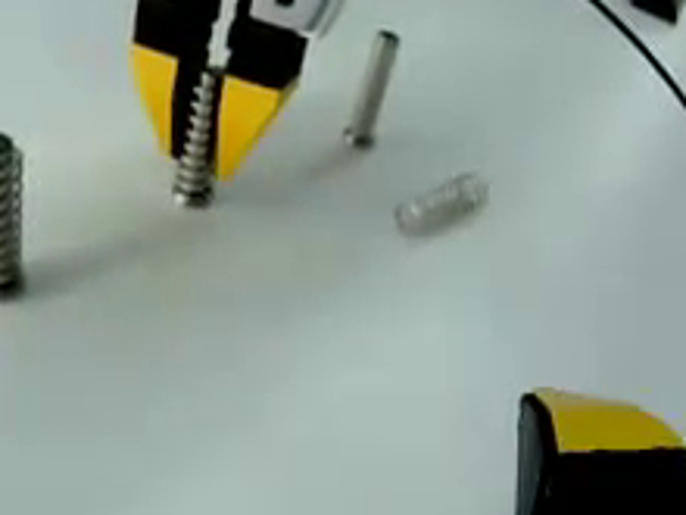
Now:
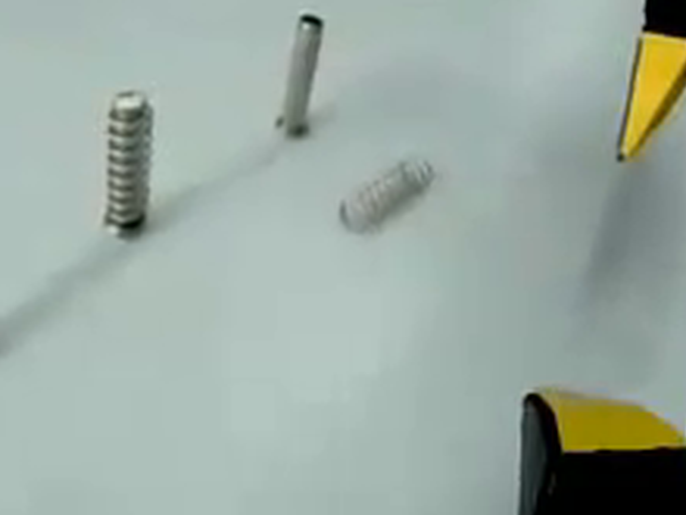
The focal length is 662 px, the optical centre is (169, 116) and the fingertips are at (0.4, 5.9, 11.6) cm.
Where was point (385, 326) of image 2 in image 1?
[429, 323]
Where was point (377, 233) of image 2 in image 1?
[430, 240]
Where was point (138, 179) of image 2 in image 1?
[209, 149]
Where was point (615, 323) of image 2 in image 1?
[648, 349]
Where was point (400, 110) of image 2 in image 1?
[465, 137]
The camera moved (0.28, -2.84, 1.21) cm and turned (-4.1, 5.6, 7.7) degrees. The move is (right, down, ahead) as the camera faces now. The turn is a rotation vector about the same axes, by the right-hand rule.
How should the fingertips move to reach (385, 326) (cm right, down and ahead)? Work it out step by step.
In image 1: (429, 323)
Lens distortion: large, but it mostly cancels out here
With the camera's turn undone = (429, 323) rotated by (4.1, -5.6, -7.7) degrees = (374, 236)
Shift in y = 236 - 326 = -90 px
Pixels from centre = 236 - 116 = 120 px
Depth = (focal length * move down - pixels from centre * move ahead) / shift = (662 * (-2.84) - 120 * 1.21) / (-90) = (-1880.08 - 145.2) / (-90) = -2025.28 / (-90) = 22.5 cm
Right of the camera ≈ 7.9 cm
Down from the camera ≈ 7.7 cm
From the fingertips = (right, down, depth) - fingertips = (7.9, 7.7, 22.5) - (0.4, 5.9, 11.6) = (7.5, 1.8, 10.9) cm
Between the fingers? no
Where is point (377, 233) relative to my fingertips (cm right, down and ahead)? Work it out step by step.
In image 1: (430, 240)
Lens distortion: large, but it mostly cancels out here
With the camera's turn undone = (430, 240) rotated by (4.1, -5.6, -7.7) degrees = (366, 158)
Shift in y = 158 - 233 = -75 px
Pixels from centre = 158 - 116 = 42 px
Depth = (focal length * move down - pixels from centre * move ahead) / shift = (662 * (-2.84) - 42 * 1.21) / (-75) = (-1880.08 - 50.82) / (-75) = -1930.9 / (-75) = 25.7 cm
Right of the camera ≈ 8.5 cm
Down from the camera ≈ 4.8 cm
From the fingertips = (right, down, depth) - fingertips = (8.5, 4.8, 25.7) - (0.4, 5.9, 11.6) = (8.1, -1.1, 14.1) cm
Between the fingers? no
